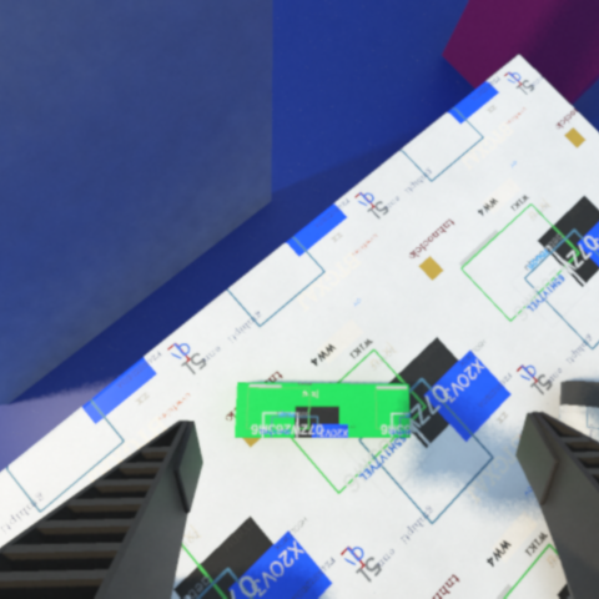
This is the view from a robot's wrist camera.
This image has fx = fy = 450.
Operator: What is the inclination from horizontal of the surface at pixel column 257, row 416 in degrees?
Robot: ~0°
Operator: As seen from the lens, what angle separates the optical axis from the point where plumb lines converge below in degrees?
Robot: ~13°
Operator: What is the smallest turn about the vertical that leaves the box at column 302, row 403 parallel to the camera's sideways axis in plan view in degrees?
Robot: ~1°
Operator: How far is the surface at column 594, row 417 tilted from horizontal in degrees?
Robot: ~45°
